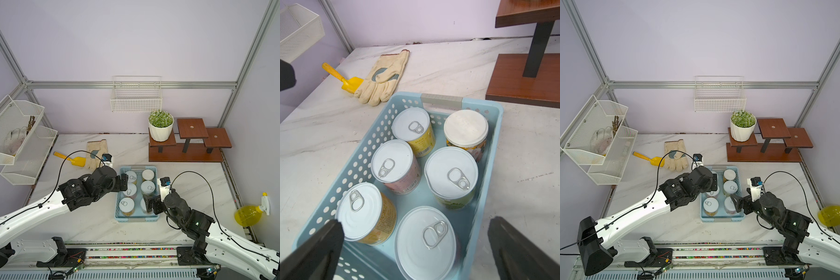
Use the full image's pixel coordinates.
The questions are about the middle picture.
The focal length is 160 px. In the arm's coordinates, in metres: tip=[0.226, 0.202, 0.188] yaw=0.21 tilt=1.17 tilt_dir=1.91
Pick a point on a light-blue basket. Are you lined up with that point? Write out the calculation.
Light-blue basket: pixel (357, 165)
Going straight down, the gripper lands at: (442, 250)
Gap right in the image ≈ -0.135 m
Gap up in the image ≈ 0.118 m
Image right, in the arm's axes = (cos(yaw), sin(yaw)) = (cos(0.21), sin(0.21)) = (0.978, 0.208)
Image up, in the arm's axes = (-sin(yaw), cos(yaw)) = (-0.208, 0.978)
Move = gap right * image right + gap up * image up = -0.135 * (0.978, 0.208) + 0.118 * (-0.208, 0.978) = (-0.157, 0.087) m
New position = tip + move = (0.226, 0.202) + (-0.157, 0.087) = (0.069, 0.289) m
Distance to move = sqrt((-0.157)^2 + 0.087^2) = 0.179 m
Lined up (within 0.02 m)? 0.179 >= 0.02, so no
